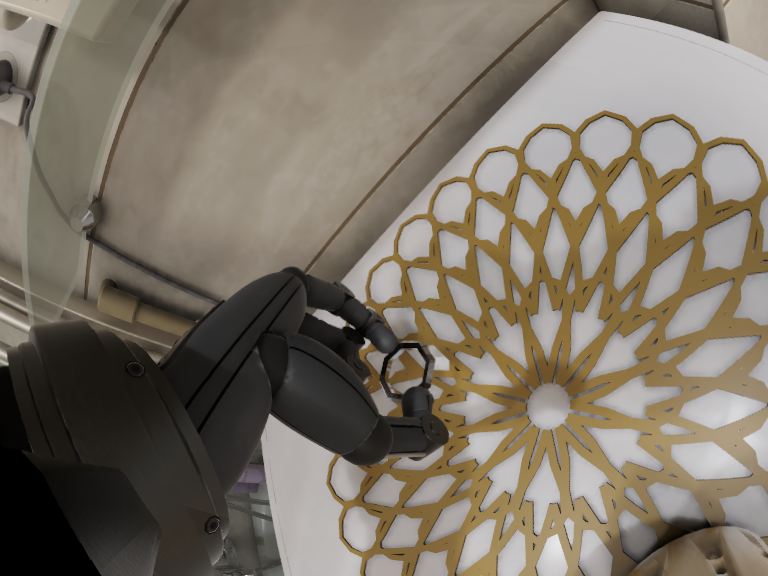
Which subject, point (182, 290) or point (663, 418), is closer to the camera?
point (663, 418)

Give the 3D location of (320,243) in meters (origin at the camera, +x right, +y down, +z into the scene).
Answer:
(-0.070, -0.049, 0.339)

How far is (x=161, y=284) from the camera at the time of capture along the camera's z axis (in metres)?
0.309

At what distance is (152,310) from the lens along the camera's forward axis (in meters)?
0.303

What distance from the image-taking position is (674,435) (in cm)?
8.2

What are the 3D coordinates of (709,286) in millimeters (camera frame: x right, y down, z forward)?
(146, -1, 88)

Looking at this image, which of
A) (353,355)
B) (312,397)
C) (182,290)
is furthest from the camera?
(182,290)

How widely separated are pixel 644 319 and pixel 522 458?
0.293 ft

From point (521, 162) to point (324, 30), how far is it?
7.27 inches

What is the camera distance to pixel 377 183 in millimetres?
307

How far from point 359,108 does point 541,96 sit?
0.155m

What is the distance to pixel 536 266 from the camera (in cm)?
16.4

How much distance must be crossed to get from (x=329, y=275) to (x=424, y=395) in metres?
0.272

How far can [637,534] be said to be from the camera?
0.074 meters

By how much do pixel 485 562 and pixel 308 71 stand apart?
35.5 centimetres

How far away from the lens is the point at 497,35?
0.216 m

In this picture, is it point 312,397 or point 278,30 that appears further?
point 278,30

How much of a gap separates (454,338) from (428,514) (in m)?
0.112

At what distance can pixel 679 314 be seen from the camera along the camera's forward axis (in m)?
0.098

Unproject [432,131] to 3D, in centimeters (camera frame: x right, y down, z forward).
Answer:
(4.7, -15.2, 27.9)

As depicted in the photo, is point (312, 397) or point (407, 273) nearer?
point (312, 397)

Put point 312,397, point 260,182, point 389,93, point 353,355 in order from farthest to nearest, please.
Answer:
point 260,182 → point 389,93 → point 353,355 → point 312,397

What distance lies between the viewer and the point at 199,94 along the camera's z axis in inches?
7.67
